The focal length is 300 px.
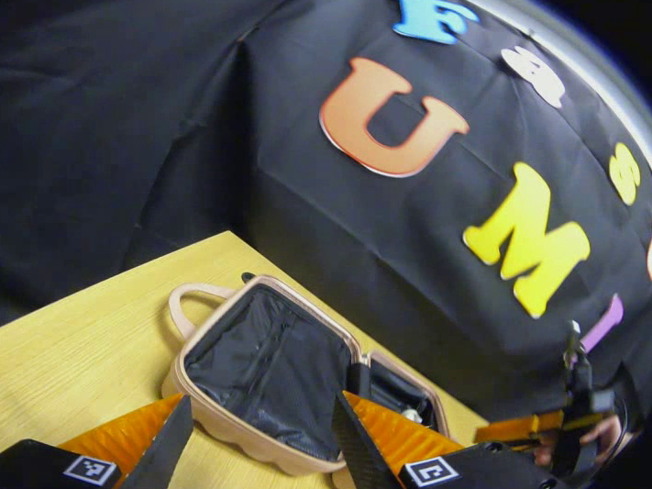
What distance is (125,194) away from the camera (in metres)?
0.488

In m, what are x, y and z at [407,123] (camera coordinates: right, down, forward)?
(0.183, -0.293, 0.557)

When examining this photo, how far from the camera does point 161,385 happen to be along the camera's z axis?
201 millimetres

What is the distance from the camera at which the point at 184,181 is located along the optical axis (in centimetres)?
57.8

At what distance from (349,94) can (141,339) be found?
24.59 inches

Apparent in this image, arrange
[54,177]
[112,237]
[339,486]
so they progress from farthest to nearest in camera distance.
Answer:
[112,237]
[54,177]
[339,486]

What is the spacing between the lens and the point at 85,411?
4.96 inches

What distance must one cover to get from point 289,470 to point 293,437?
4.5 centimetres

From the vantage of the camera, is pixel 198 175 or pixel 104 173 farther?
pixel 198 175

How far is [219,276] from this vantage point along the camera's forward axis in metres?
0.433

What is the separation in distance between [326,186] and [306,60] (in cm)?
34.7

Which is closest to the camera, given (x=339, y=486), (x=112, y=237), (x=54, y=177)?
(x=339, y=486)

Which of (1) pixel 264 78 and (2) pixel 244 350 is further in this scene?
(1) pixel 264 78

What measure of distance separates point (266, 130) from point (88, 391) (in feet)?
1.935

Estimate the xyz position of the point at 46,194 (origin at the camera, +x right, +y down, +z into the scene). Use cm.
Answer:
(-52.8, -13.8, 36.1)

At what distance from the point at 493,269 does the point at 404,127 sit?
39.3 cm

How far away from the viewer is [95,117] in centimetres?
36.3

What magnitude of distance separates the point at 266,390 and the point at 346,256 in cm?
40.9

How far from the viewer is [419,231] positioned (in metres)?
0.591

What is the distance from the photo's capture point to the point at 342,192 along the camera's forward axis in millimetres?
592

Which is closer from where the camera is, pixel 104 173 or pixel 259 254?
pixel 104 173

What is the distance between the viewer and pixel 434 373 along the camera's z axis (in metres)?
0.651

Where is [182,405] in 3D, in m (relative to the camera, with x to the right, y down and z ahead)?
(-0.064, 0.085, 0.104)
